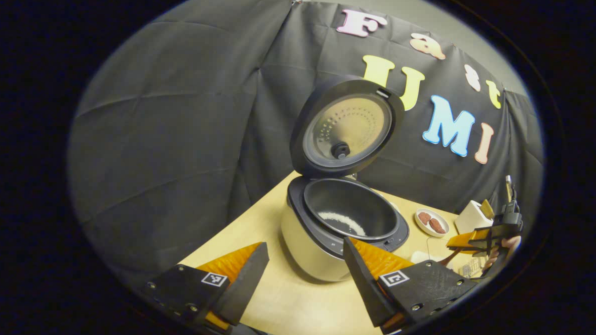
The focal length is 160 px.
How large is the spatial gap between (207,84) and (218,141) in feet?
1.010

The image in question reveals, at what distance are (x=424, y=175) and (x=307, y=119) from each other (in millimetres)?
867

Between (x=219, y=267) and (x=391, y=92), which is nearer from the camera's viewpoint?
(x=219, y=267)

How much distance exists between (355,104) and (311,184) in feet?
0.677

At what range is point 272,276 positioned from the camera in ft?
0.857

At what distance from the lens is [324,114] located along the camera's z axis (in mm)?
262

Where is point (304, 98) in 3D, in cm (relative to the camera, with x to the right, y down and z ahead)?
(3.0, -39.6, 73.9)

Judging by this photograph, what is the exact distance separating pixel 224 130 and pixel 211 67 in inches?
13.87

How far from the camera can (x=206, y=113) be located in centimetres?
57.1

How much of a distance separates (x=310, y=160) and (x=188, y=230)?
76.9 centimetres

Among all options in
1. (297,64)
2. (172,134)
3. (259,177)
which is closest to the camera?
(172,134)

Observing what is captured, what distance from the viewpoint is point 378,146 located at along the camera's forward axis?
0.362 m

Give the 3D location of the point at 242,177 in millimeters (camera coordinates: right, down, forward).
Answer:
(-352, 72, 963)

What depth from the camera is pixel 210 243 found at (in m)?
0.299

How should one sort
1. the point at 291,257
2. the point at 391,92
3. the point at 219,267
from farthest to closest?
the point at 291,257 > the point at 391,92 > the point at 219,267

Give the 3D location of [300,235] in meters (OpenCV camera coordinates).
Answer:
(0.003, 0.134, 0.255)

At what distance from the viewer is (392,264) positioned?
7.7cm

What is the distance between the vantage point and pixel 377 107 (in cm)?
26.8

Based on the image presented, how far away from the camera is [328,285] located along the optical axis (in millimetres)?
250

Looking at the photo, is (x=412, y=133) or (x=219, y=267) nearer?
(x=219, y=267)

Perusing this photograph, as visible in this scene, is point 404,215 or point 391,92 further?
point 404,215

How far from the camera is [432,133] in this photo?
0.634m

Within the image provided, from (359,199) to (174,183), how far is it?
709 mm
